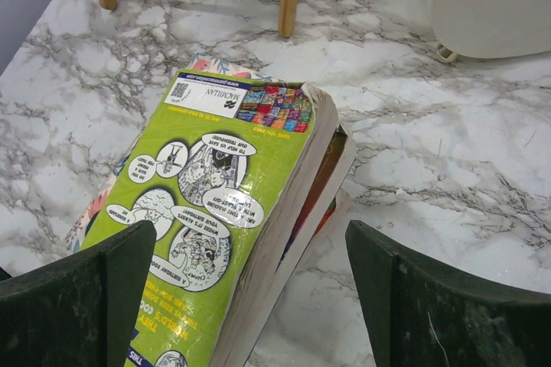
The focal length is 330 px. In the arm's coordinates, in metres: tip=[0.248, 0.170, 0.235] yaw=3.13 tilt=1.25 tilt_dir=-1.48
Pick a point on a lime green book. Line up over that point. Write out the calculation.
Lime green book: pixel (214, 180)
Going straight down, the gripper lands at: (271, 242)
Error right in the image: about -0.033 m
Error up in the image: about 0.040 m
Image right, in the arm's axes = (cos(yaw), sin(yaw)) = (cos(3.13), sin(3.13)) = (-1.000, 0.012)
Image up, in the arm's axes = (-sin(yaw), cos(yaw)) = (-0.012, -1.000)
Move = error right * image right + error up * image up = -0.033 * (-1.000, 0.012) + 0.040 * (-0.012, -1.000) = (0.033, -0.040) m
Target = tip + move = (0.248, 0.170) + (0.033, -0.040) = (0.281, 0.130) m
Distance to move = sqrt(0.033^2 + (-0.040)^2) = 0.052 m
Already lined up (within 0.02 m)? 0.052 >= 0.02, so no
